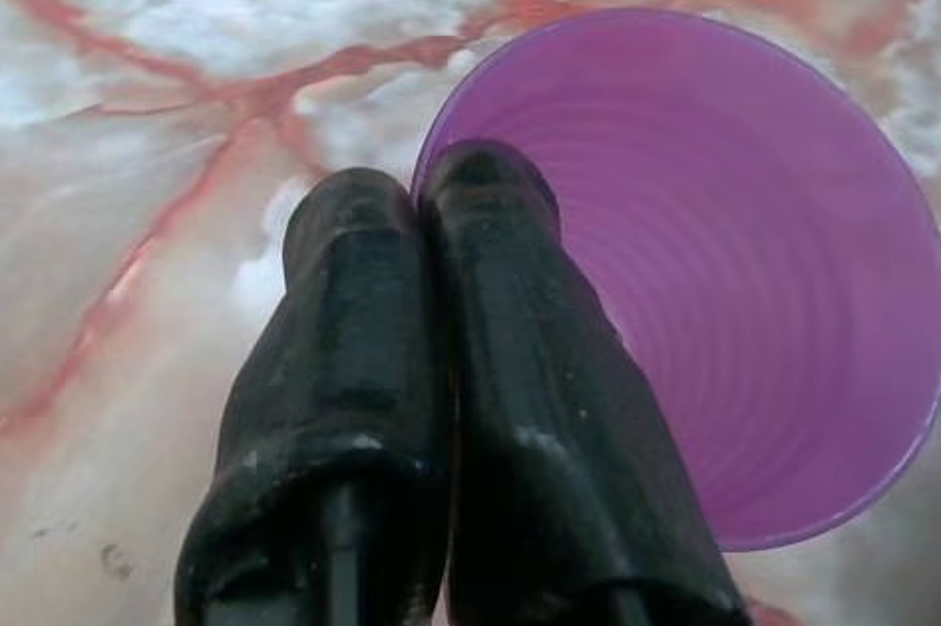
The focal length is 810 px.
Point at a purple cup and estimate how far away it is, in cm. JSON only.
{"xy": [743, 281], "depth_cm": 13.4}
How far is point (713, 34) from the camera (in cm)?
12.1
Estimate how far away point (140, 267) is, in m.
0.197
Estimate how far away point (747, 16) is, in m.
0.300
